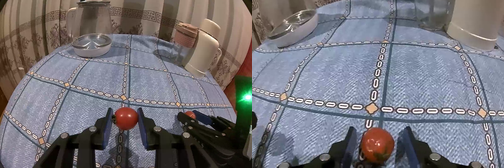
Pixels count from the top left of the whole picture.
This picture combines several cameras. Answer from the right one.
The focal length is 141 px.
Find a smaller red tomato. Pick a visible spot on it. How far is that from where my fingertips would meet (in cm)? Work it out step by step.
Where the fingertips would meet: at (379, 134), depth ≈ 12.9 cm
Smaller red tomato: at (378, 146), depth ≈ 9.9 cm
Forward = object depth - fingertip depth = 9.9 - 12.9 = -3.0 cm
Right of the fingertips ≈ -0.1 cm
Down from the fingertips ≈ 0.2 cm
Distance = sqrt(forward^2 + right^2 + down^2) = sqrt((-3.0)^2 + (-0.1)^2 + 0.2^2) = 3.0 cm
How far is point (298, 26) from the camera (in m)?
0.27
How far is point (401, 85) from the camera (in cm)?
15.9
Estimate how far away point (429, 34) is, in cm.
24.1
